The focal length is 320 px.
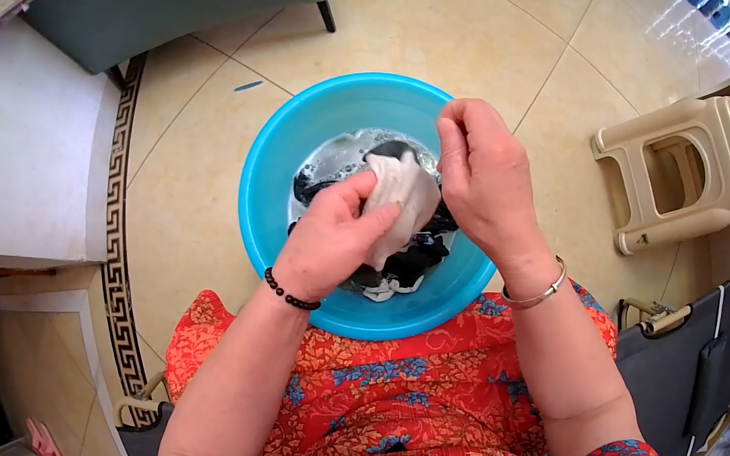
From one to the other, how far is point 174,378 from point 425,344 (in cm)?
31.0

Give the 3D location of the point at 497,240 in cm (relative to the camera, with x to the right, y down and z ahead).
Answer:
(9.2, 0.8, 20.6)

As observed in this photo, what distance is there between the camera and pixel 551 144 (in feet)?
2.447

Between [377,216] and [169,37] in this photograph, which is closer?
[377,216]

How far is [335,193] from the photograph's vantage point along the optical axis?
238 mm

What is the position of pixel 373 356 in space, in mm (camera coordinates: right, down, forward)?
(10, 167, 387)

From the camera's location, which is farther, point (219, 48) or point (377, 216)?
point (219, 48)

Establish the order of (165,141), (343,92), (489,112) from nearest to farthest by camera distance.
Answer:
(489,112) → (343,92) → (165,141)

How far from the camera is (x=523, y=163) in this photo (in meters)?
0.196

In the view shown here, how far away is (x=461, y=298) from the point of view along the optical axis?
15.51 inches

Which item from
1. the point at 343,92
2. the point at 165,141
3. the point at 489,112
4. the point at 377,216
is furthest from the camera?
the point at 165,141

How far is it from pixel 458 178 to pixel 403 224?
84 millimetres

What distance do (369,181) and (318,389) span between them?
0.263 meters

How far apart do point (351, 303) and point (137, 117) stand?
3.003 feet

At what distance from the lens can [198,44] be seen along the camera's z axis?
2.654 feet

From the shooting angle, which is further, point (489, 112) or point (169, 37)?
point (169, 37)

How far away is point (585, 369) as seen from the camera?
0.648 feet

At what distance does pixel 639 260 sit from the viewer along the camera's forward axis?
27.41 inches

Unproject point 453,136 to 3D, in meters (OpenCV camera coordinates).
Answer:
(0.064, -0.068, 0.219)

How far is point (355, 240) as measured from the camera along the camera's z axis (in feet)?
0.738

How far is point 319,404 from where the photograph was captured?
366mm

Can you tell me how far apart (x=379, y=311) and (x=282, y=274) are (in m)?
0.269

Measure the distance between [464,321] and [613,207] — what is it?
73.3 centimetres
